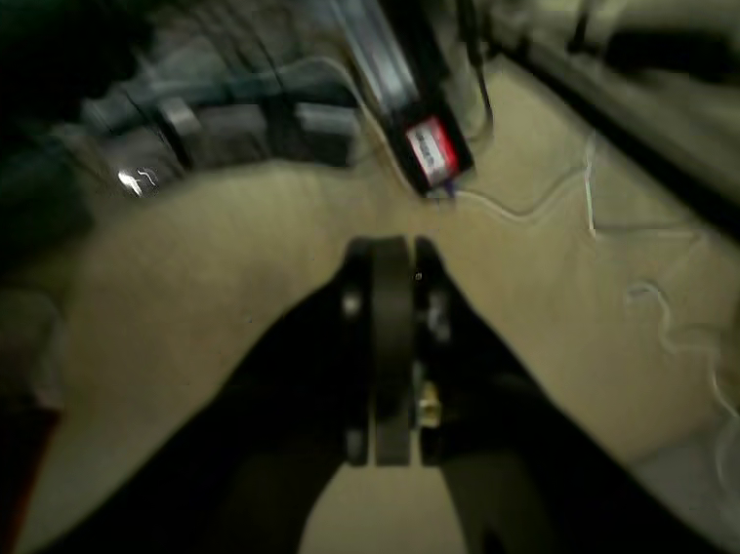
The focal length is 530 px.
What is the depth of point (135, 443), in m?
0.991
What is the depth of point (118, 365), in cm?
90.6
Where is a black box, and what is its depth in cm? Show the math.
Position in the image: (431, 147)
Edges: (374, 93), (447, 65)
Size in the image = √((447 - 374)² + (93 - 65)²) = 78 px
Real size ≈ 10.8 cm
Depth = focal length × real size / size in the image = 530 × 10.8 / 78 = 73.4 cm
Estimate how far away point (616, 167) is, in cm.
101.3
